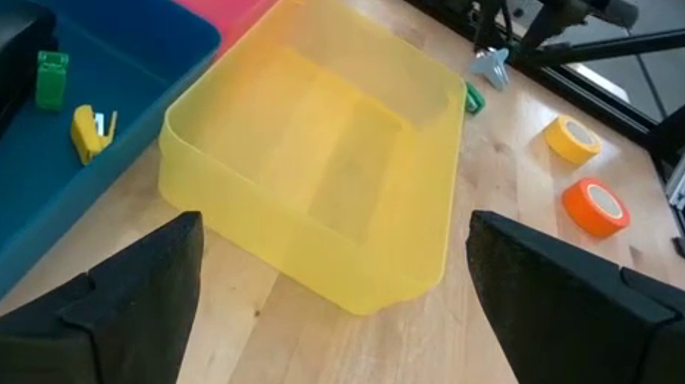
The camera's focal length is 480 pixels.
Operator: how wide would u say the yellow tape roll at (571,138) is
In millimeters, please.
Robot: Around 60 mm, I'd say.
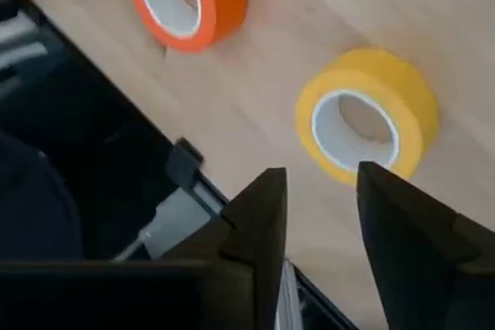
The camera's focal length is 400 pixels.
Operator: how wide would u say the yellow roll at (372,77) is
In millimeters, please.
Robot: Around 62 mm, I'd say.
